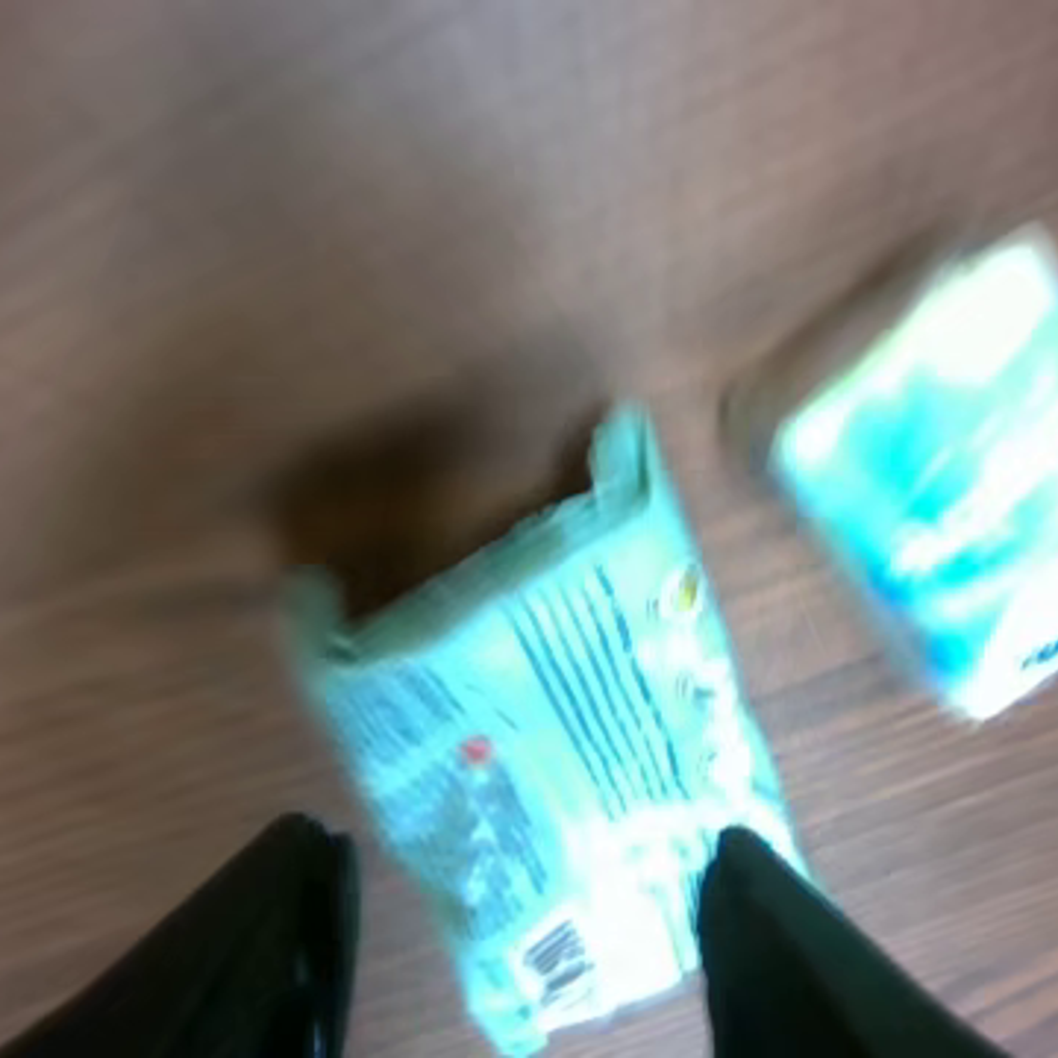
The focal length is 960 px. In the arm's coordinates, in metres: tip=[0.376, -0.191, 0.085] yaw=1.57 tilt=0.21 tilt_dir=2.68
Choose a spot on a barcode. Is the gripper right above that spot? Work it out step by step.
Barcode: at (556, 953)
Where the gripper would land: (478, 647)
Gap right in the picture ~ 0.016 m
Gap up in the picture ~ -0.072 m
Picture right, in the arm's axes = (cos(yaw), sin(yaw)) = (cos(1.57), sin(1.57)) = (0.001, 1.000)
Picture up, in the arm's axes = (-sin(yaw), cos(yaw)) = (-1.000, 0.001)
Move = gap right * picture right + gap up * picture up = 0.016 * (0.001, 1.000) + (-0.072) * (-1.000, 0.001) = (0.072, 0.016) m
Goal = tip + move = (0.376, -0.191) + (0.072, 0.016) = (0.448, -0.175) m
Length of the move = sqrt(0.072**2 + 0.016**2) = 0.074 m
Lined up (within 0.02 m)? 0.074 >= 0.02, so no
